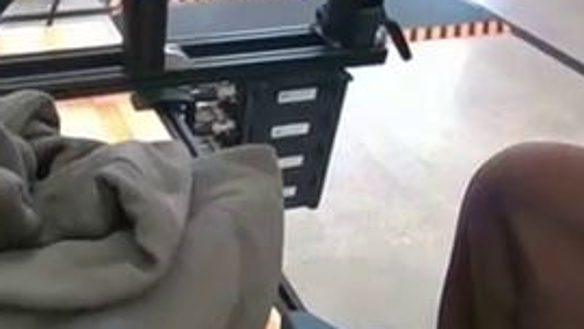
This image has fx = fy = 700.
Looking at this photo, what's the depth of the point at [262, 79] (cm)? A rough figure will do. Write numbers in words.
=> seventy-eight centimetres
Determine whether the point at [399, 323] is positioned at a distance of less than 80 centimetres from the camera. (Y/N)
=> N
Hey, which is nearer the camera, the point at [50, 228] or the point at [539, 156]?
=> the point at [50, 228]
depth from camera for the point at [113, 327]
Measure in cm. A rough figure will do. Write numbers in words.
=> thirty-five centimetres
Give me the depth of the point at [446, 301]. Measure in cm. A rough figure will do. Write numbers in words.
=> ninety-six centimetres
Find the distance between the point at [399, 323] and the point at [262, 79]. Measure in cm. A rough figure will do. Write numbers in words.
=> ninety-seven centimetres
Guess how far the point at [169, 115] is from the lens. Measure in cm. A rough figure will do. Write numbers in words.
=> seventy-one centimetres
